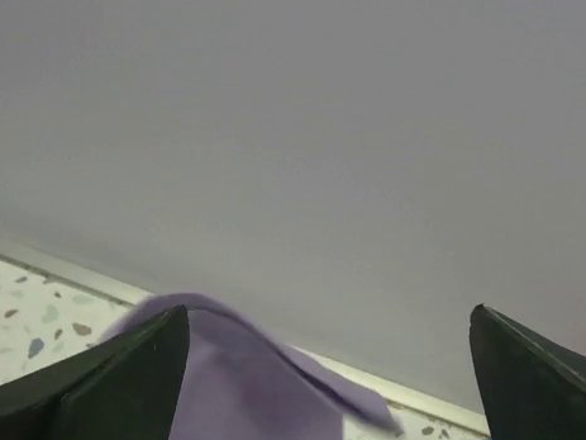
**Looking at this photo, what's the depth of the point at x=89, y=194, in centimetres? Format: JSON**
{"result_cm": 47.8}

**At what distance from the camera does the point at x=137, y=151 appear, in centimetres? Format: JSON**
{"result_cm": 41.7}

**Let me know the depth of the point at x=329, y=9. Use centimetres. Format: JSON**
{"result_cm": 28.4}

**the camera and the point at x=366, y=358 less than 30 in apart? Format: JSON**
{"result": true}

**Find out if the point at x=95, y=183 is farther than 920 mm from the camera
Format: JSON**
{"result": false}

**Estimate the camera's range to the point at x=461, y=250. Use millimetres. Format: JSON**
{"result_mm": 371}

